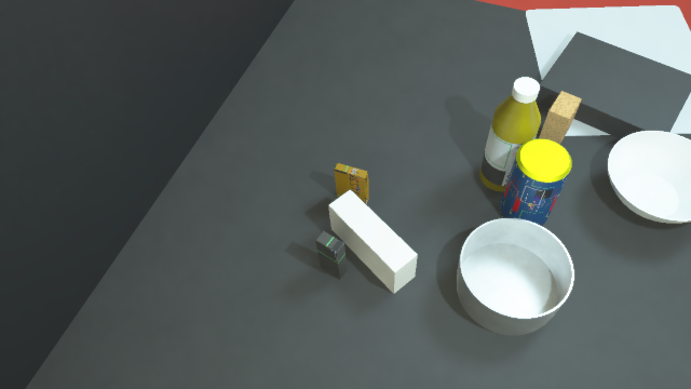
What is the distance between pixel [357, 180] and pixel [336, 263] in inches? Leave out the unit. 5
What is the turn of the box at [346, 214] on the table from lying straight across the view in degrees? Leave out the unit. 50
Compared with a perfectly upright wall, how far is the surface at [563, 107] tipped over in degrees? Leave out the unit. 90
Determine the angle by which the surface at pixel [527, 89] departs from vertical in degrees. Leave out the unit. 89
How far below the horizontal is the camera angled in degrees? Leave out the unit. 56
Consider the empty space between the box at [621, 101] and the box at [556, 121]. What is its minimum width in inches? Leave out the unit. 1
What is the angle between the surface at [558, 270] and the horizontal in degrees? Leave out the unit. 87
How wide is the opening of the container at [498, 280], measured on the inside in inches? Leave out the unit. 5
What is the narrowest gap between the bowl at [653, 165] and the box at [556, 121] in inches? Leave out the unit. 3
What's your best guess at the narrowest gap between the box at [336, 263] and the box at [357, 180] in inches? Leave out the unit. 4
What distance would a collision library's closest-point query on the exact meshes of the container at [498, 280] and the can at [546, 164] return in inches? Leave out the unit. 1
